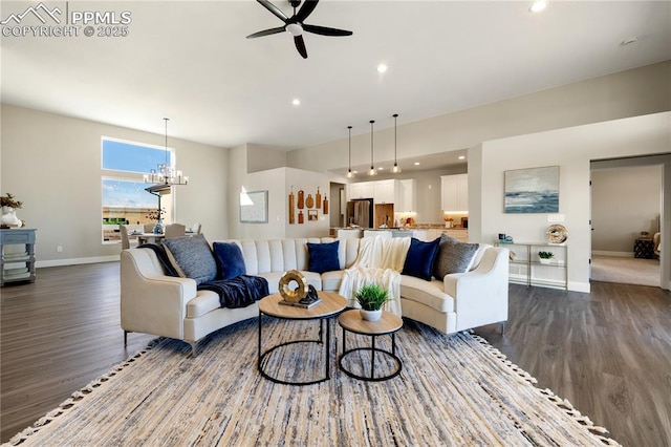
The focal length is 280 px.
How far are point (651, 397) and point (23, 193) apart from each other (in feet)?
32.1

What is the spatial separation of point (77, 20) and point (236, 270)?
3.51 m

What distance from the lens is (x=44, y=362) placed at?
2.26 m

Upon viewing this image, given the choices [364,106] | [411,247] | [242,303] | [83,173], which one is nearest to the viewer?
[242,303]

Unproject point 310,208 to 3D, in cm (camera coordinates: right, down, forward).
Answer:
(-72, -45, 805)

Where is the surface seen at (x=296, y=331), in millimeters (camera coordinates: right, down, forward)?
(-418, 1142, 2924)

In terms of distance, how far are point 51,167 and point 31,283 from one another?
2.87 m

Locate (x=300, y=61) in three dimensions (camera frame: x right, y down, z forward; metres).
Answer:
(-0.51, -2.36, 4.00)

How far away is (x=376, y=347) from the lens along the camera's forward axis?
100 inches

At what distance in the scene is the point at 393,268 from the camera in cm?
370

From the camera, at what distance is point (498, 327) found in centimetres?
306

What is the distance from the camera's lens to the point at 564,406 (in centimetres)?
174

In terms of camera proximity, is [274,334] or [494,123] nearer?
[274,334]

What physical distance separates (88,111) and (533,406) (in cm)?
859

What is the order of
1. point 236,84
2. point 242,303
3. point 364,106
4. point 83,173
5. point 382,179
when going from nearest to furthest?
point 242,303, point 236,84, point 364,106, point 83,173, point 382,179

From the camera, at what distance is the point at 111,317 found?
10.8 feet

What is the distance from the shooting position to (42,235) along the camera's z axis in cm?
610

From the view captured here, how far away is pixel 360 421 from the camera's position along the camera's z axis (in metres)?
1.60

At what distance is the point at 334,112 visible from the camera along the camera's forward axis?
5902 millimetres

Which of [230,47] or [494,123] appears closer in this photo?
[230,47]

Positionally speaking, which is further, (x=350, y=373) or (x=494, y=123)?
(x=494, y=123)

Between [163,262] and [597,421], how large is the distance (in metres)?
3.58

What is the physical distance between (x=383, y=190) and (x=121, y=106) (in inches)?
261
